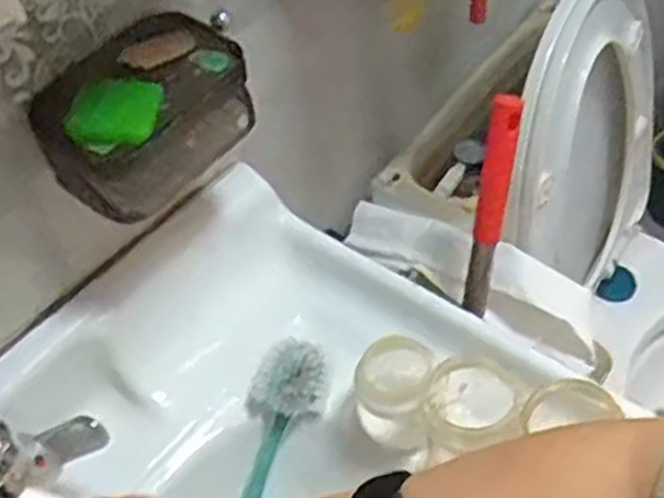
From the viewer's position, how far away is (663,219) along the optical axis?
1.87 meters

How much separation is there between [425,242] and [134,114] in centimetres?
40.3

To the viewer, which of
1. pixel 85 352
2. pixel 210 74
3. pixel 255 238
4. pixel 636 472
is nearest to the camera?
pixel 636 472

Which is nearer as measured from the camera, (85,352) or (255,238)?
(85,352)

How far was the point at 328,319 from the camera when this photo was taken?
73.3 cm

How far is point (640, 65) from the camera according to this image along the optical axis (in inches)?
40.71

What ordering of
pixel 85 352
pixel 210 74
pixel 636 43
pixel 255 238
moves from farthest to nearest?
pixel 636 43
pixel 255 238
pixel 85 352
pixel 210 74

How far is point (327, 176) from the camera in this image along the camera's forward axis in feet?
2.87

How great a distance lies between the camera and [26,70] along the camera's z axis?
567 mm

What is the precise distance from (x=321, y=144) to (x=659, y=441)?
0.56 m

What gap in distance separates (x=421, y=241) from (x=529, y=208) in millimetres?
113

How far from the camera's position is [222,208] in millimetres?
749

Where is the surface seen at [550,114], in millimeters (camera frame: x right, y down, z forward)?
(208, -128, 821)

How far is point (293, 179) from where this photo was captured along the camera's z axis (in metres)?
0.84

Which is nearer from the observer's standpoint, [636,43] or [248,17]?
[248,17]

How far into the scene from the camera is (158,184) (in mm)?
584

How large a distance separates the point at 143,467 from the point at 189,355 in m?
0.10

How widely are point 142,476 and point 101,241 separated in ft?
0.61

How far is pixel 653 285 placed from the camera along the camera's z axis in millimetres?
1238

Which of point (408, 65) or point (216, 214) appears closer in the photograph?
point (216, 214)

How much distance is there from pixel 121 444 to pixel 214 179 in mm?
229

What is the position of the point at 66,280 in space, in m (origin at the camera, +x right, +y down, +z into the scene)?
(-0.194, 0.024, 0.662)

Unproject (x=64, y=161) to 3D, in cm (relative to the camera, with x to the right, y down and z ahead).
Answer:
(-16.6, -5.4, 56.8)
